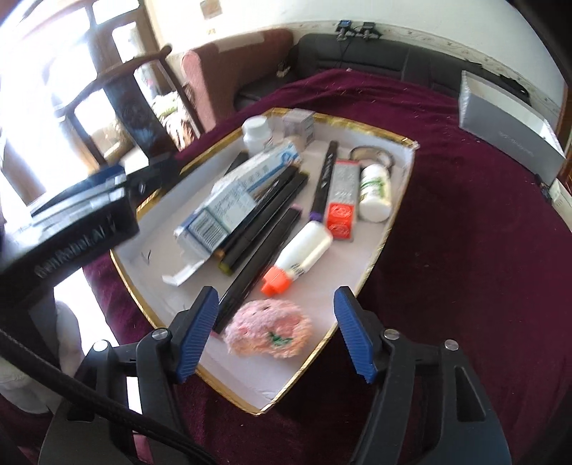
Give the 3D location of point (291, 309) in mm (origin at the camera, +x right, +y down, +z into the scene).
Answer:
(11, 49, 138)

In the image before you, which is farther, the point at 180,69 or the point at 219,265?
the point at 180,69

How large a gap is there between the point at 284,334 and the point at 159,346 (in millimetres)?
78

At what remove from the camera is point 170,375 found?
0.058 metres

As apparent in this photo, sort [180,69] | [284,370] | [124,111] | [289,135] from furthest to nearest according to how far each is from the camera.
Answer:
[180,69] > [124,111] > [289,135] > [284,370]

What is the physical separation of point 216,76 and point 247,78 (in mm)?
252

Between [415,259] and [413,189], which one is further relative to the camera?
[413,189]

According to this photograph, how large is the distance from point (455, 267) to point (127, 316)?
32.9 centimetres

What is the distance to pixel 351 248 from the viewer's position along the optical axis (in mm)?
190

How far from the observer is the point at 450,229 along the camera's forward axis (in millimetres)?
184

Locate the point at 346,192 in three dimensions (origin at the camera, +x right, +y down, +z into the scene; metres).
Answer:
(0.066, -0.039, 0.194)

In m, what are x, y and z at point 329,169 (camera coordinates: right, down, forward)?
(0.062, -0.075, 0.238)

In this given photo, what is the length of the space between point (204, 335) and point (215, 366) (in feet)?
0.264

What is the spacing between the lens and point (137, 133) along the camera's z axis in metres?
0.532

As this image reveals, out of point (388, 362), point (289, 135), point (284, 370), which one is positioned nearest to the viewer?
point (388, 362)

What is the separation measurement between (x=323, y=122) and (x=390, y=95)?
29.1cm

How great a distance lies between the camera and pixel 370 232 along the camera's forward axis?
0.196m

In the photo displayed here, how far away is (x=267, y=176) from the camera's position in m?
0.249

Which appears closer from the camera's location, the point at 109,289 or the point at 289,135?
the point at 109,289

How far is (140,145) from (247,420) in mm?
720

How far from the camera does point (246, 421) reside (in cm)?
11.5

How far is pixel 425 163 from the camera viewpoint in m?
0.247

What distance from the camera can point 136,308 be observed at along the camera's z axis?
177mm
